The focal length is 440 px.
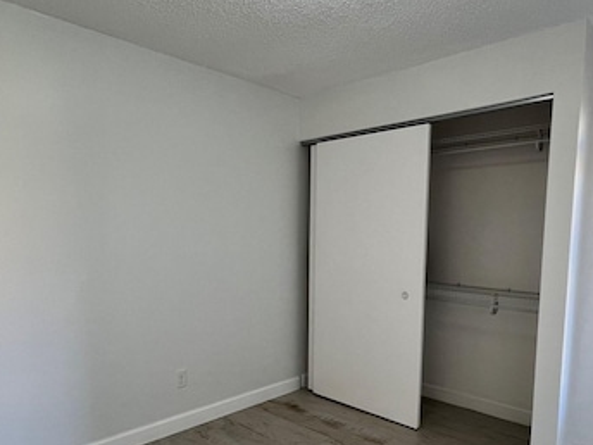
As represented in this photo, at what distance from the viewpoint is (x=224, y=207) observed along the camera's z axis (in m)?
2.99

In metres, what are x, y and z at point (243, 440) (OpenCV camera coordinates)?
(-0.34, 1.39, 2.60)

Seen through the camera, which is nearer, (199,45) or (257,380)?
(199,45)

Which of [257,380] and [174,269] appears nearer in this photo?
[174,269]

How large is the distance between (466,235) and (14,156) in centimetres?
300

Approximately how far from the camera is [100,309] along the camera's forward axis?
2335mm

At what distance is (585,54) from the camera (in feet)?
7.78

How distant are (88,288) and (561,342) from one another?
8.33ft

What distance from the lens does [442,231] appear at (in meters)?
3.55

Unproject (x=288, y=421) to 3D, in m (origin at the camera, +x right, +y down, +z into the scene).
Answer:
(-0.06, 1.40, 2.91)

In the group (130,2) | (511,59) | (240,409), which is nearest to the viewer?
(130,2)

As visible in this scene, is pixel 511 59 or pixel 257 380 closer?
pixel 511 59

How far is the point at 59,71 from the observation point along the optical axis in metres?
2.24

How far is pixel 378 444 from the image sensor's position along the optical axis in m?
2.65

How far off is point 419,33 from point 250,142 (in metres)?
1.26

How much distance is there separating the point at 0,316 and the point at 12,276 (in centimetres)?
20

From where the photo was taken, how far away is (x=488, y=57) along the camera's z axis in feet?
8.66

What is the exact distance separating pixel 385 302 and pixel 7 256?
231 centimetres

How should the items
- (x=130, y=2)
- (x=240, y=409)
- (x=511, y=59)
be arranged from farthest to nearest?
1. (x=240, y=409)
2. (x=511, y=59)
3. (x=130, y=2)

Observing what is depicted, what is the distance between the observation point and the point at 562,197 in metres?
2.38

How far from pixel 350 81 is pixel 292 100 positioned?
50 centimetres

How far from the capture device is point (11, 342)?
2.00 metres

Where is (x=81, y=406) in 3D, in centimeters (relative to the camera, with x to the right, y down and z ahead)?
(-120, 103, 223)
